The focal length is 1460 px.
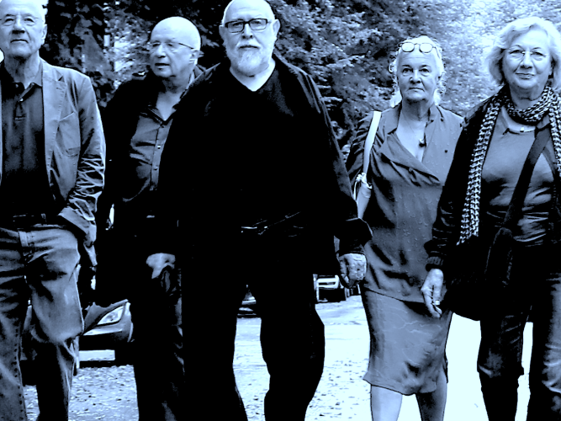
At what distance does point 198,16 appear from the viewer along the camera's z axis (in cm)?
1899

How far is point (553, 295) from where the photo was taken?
19.7 ft

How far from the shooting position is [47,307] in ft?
20.9

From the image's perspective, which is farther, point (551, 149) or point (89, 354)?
point (89, 354)

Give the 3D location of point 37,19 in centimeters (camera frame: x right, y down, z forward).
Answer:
(-108, -85, 649)

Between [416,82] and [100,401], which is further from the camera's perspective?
[100,401]

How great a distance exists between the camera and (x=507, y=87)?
630 cm

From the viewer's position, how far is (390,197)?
22.4 ft

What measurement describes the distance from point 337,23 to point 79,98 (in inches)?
803

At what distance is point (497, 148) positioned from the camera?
20.1 ft

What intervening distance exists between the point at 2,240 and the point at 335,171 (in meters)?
1.52

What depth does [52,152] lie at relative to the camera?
6.37 metres

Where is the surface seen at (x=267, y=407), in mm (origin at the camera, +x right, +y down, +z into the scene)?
(-51, 795, 5871)

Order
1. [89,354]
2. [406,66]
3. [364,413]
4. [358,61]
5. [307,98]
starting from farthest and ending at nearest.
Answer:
[358,61] → [89,354] → [364,413] → [406,66] → [307,98]

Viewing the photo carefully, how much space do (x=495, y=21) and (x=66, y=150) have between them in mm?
37011

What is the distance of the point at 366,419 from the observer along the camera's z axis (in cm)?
868

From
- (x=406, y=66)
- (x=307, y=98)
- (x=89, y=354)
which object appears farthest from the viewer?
(x=89, y=354)

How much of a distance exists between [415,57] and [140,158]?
146 centimetres

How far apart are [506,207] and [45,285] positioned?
2.02m

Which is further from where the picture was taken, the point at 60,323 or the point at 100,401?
the point at 100,401

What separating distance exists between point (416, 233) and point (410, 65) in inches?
32.2

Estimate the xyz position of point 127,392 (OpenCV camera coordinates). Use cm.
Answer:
(-111, 132, 1052)

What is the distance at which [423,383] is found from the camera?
6.63 m
